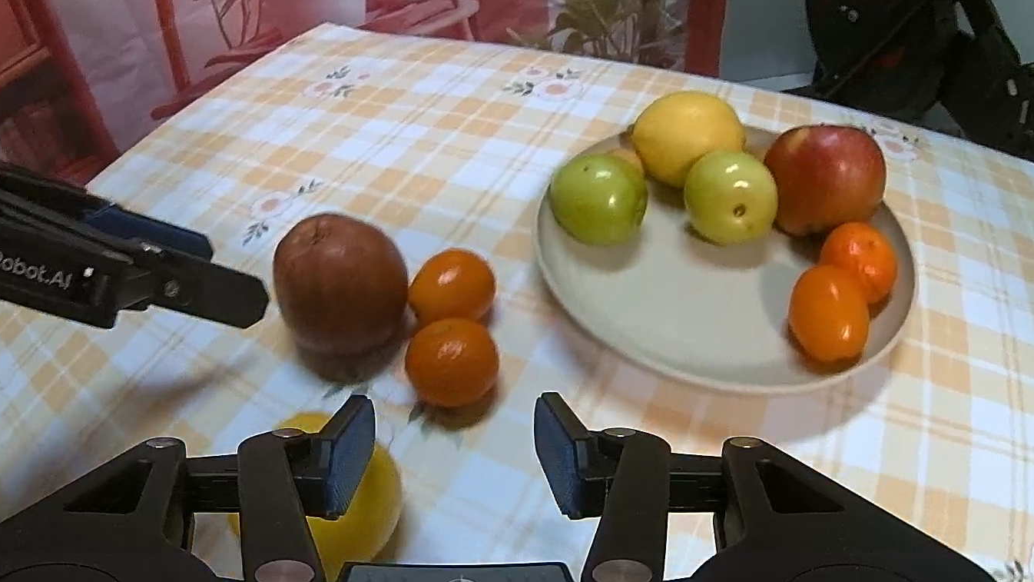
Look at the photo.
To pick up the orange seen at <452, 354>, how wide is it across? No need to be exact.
37mm
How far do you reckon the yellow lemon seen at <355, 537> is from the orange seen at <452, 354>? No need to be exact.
86mm
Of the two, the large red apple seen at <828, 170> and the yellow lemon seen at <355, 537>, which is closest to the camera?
The yellow lemon
